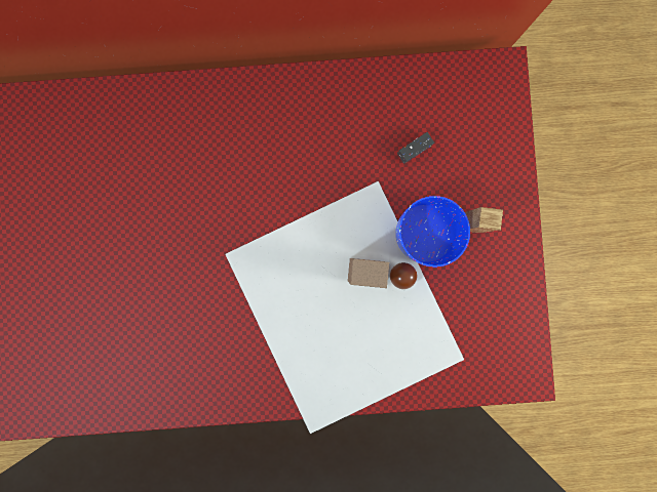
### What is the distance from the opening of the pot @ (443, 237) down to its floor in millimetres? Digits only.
78

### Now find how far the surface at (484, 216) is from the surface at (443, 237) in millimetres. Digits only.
123

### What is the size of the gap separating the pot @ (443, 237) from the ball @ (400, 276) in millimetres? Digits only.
10

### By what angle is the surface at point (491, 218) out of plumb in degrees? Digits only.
90

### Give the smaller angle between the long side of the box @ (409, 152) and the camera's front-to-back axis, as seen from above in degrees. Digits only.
54

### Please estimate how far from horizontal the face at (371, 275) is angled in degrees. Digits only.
0

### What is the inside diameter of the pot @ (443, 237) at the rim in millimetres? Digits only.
134

